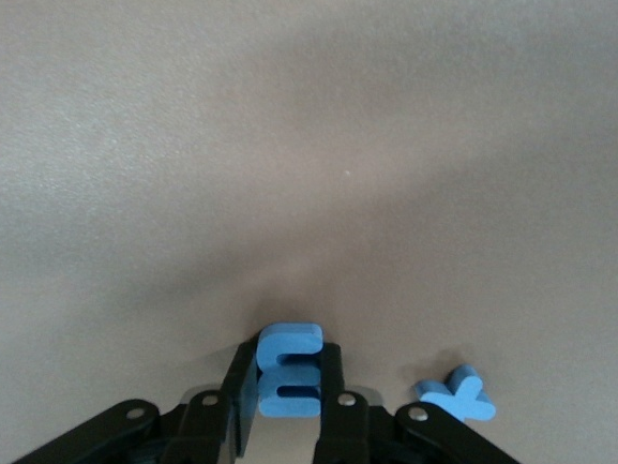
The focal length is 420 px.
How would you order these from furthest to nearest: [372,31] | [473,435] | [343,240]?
[343,240] → [372,31] → [473,435]

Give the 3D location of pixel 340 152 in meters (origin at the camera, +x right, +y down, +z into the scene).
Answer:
(0.010, -0.026, 0.135)

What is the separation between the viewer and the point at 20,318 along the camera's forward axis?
0.507 feet

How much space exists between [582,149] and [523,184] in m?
0.021

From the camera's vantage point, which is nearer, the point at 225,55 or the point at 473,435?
the point at 473,435

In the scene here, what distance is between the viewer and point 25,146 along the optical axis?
0.135 m

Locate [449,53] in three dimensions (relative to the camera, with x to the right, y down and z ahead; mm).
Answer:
(43, -55, 126)

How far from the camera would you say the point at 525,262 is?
146 mm

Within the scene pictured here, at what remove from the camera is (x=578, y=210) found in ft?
0.461

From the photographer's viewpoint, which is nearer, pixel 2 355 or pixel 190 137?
pixel 190 137

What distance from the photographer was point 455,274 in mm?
148

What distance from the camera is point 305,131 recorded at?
0.133 m

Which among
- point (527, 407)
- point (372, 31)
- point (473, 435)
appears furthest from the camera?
point (527, 407)

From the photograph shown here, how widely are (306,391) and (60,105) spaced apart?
12.8 cm

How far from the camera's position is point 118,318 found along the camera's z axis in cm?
15.4

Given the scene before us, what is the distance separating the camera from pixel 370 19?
12.3 centimetres

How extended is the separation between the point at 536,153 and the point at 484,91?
2.7 centimetres

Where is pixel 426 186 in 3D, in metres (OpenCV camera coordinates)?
(0.039, -0.015, 0.138)

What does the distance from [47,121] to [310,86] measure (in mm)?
85

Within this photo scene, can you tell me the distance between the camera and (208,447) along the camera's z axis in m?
0.091

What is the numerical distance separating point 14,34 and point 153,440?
12.5 centimetres

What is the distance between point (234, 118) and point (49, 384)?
0.418ft
